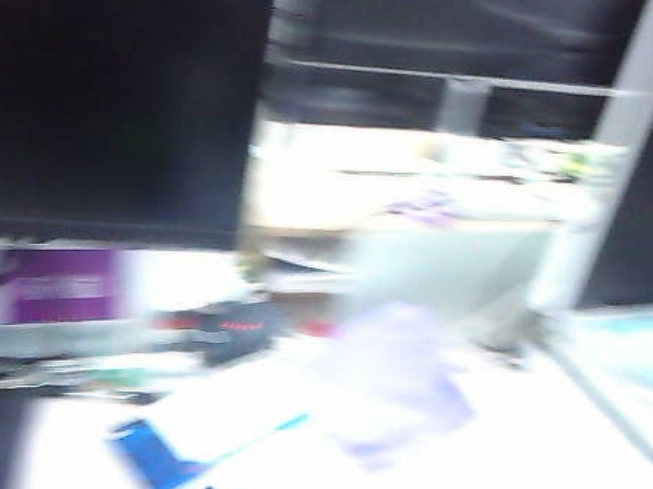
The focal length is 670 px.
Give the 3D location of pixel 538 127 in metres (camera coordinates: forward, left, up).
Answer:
(0.939, -0.290, 0.161)

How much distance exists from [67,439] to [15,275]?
0.156 meters

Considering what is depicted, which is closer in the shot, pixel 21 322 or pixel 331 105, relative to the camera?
pixel 21 322

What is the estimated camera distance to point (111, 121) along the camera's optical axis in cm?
41.5

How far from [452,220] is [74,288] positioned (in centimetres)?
45.2

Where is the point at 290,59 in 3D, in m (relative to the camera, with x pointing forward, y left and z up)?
(0.780, 0.042, 0.217)

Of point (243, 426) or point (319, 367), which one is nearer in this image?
point (243, 426)

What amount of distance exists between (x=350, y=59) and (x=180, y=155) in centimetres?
42.1

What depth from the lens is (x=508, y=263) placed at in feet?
2.598

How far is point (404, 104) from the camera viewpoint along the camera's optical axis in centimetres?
85.5

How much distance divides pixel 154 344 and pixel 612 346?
1.550 feet

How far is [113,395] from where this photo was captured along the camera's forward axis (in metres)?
0.649

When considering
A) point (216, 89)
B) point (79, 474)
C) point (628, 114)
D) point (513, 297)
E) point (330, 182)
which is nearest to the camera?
point (216, 89)

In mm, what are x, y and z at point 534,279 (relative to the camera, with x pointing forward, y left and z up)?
(806, -243, -41)

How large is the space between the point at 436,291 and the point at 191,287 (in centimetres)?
27.9

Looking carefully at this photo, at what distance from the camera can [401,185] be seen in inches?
36.04

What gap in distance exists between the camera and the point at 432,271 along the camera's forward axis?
2.493 ft

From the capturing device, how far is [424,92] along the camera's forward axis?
856 mm

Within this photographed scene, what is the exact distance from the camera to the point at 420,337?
75.8cm

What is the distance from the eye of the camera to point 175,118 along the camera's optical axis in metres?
0.423

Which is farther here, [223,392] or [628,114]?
[223,392]

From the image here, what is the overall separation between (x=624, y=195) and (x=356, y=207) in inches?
13.64

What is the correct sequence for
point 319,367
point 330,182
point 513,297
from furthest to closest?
point 330,182 > point 513,297 > point 319,367
